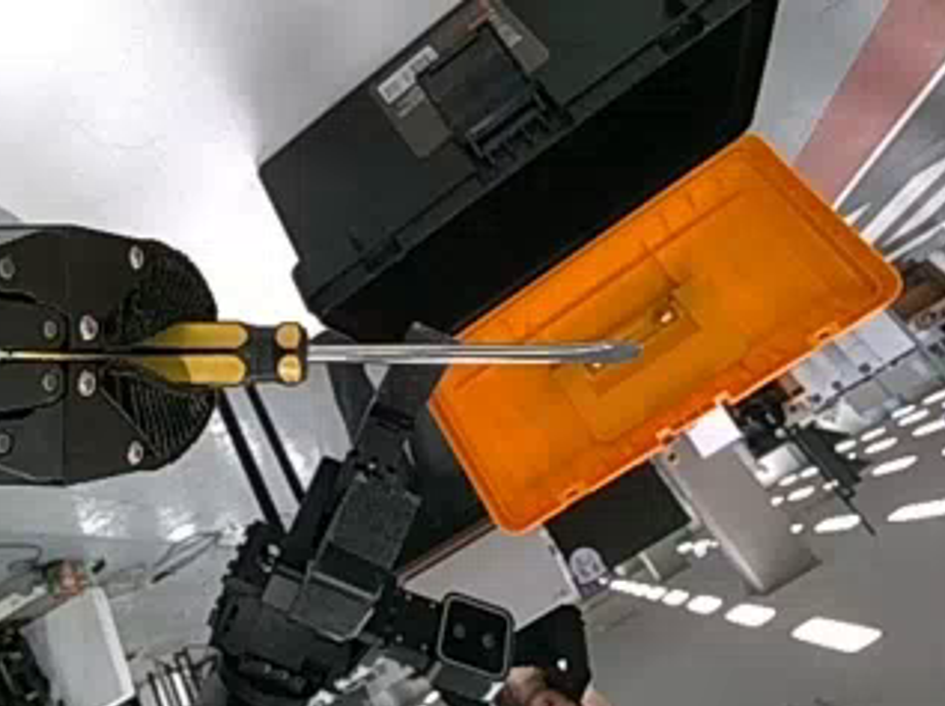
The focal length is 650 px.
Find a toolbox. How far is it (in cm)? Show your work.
Pixel: (731, 275)
Endpoints: (458, 452), (831, 211)
Span in pixels = √((831 - 458)² + (452 - 211)²) = 444 px
Real span ≈ 35.6 cm
Depth = focal length · real span / span in pixels = 650 · 35.6 / 444 = 52.1 cm
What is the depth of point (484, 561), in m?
1.546
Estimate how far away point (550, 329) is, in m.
0.591
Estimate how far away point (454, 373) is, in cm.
60.8
